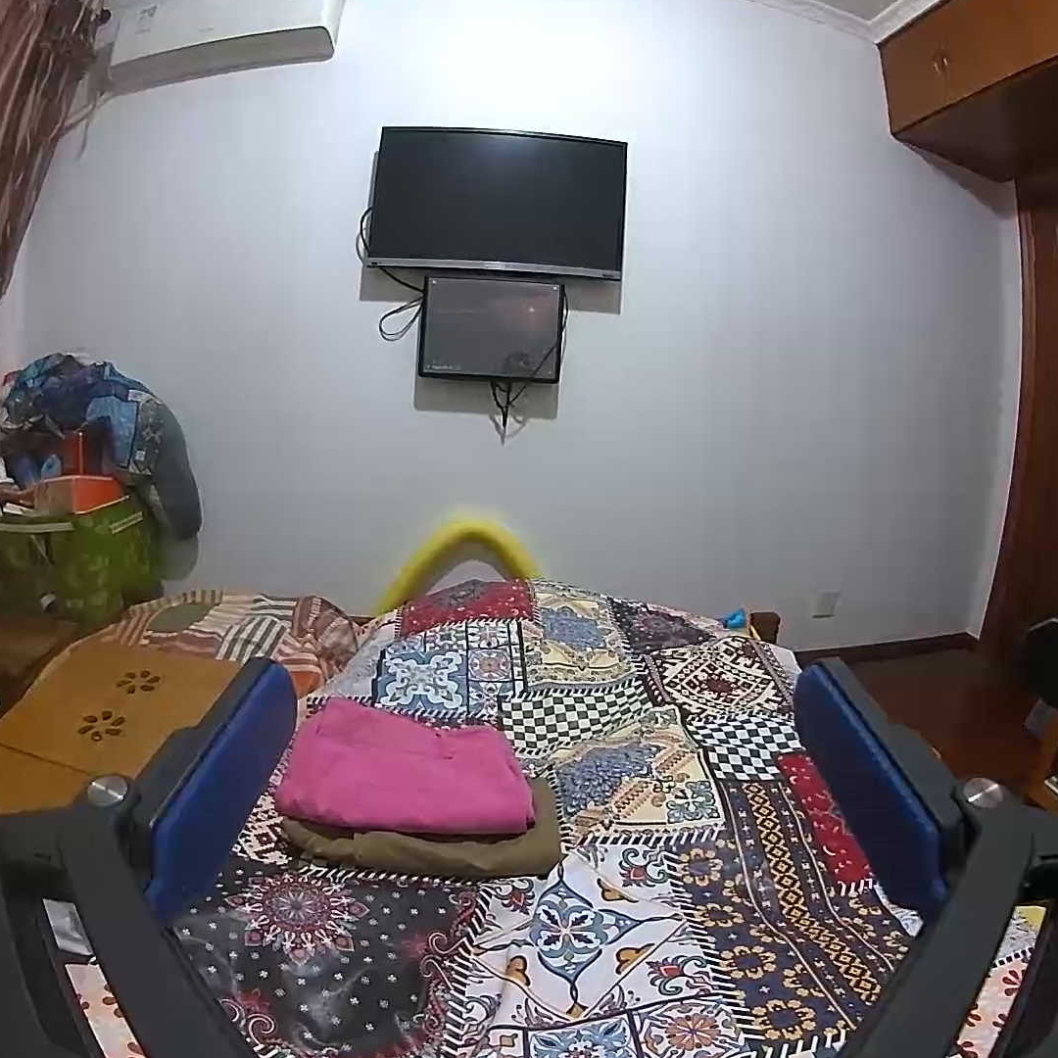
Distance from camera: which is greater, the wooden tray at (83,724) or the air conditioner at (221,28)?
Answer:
The air conditioner
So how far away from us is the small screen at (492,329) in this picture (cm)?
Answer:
Around 163.8 cm
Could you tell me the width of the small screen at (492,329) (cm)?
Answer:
Around 39.1 cm
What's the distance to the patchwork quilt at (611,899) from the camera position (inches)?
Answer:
Around 16.9 in
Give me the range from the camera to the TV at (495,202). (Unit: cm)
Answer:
Around 157.1 cm
